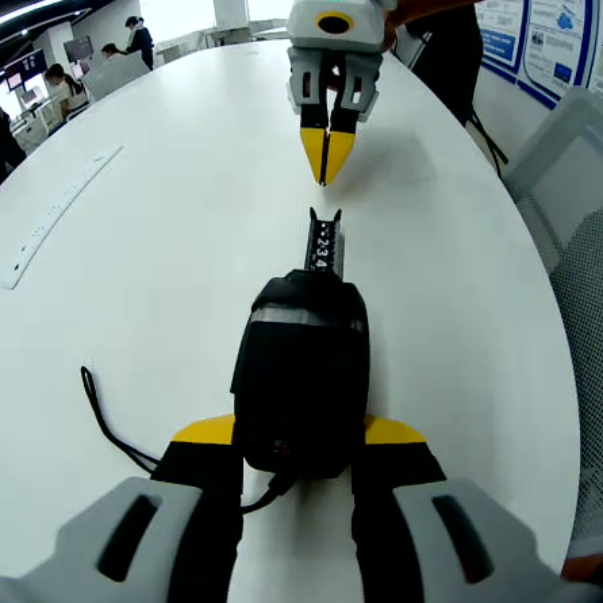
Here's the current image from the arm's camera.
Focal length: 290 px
the case at column 298, row 371 - width: 4.3 centimetres
the case at column 298, row 371 distance to camera: 9.0 centimetres
